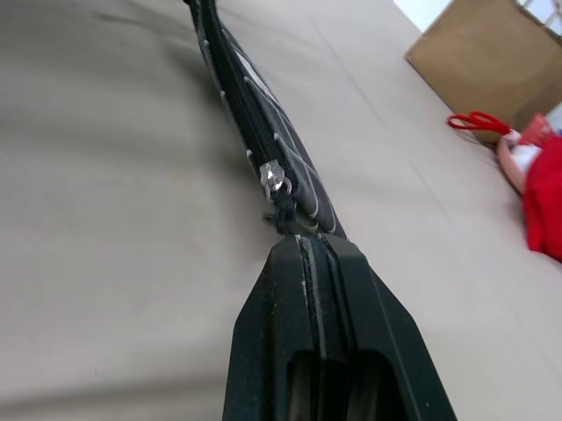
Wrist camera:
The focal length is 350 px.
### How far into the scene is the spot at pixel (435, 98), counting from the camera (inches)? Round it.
I'd say 22 in.

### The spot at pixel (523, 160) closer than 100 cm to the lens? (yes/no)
Yes.

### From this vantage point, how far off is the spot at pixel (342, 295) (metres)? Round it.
Close to 0.06 m.

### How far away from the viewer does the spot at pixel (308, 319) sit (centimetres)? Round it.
Depth: 6 cm.

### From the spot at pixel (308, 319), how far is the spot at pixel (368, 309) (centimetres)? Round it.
1 cm

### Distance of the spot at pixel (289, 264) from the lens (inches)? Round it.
Approximately 3 in.

